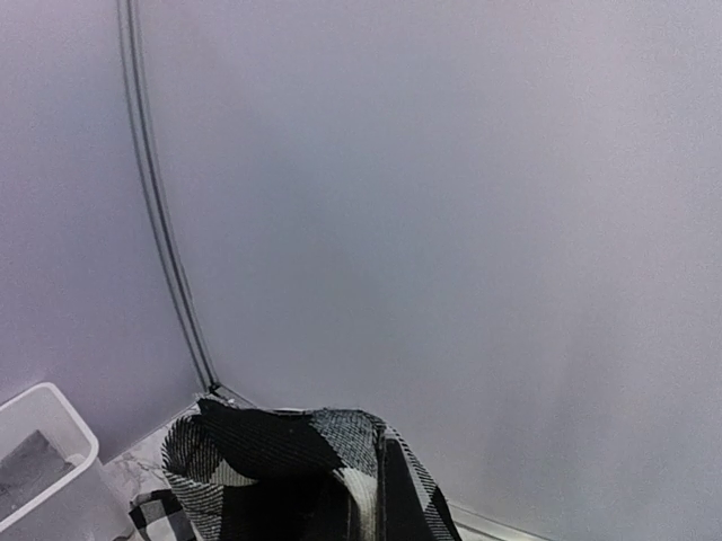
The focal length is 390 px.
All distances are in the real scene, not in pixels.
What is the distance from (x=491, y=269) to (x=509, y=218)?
49 mm

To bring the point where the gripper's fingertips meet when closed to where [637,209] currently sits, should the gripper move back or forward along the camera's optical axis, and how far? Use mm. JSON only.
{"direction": "forward", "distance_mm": 126}

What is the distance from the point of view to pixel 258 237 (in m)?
0.494

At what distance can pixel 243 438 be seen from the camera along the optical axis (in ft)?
0.252

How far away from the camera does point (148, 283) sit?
663 millimetres

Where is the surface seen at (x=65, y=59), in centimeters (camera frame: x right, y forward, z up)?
(-47.3, 45.7, 34.5)

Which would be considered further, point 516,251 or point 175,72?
point 175,72

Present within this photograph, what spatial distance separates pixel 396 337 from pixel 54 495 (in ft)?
1.448

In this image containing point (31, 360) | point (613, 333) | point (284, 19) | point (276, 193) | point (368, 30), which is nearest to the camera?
point (613, 333)

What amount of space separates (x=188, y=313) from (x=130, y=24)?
0.563m

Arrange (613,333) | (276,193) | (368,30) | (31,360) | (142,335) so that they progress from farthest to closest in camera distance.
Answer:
(142,335) > (31,360) > (276,193) > (368,30) > (613,333)

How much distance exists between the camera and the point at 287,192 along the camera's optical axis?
0.431 metres

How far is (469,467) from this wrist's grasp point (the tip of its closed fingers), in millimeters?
385

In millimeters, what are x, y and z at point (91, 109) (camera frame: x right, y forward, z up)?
(-439, 518, 267)

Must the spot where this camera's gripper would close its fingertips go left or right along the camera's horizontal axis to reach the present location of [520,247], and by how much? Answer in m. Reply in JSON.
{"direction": "right", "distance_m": 0.133}

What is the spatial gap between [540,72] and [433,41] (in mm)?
90

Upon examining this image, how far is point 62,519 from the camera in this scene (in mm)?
308

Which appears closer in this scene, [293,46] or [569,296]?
[569,296]

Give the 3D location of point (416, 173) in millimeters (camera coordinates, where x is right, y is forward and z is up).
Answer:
(56, 324, 81)

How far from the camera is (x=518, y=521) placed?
1.260ft

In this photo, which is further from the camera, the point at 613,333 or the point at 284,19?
the point at 284,19

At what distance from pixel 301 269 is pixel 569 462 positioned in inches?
14.59

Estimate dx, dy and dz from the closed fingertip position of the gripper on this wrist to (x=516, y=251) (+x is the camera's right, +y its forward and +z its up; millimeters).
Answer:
(130, 199, 64)

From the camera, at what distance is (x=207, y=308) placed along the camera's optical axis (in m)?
0.669

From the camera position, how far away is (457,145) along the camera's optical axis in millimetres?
292

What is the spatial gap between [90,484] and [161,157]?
51.6 cm

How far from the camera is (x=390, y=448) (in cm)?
8.3
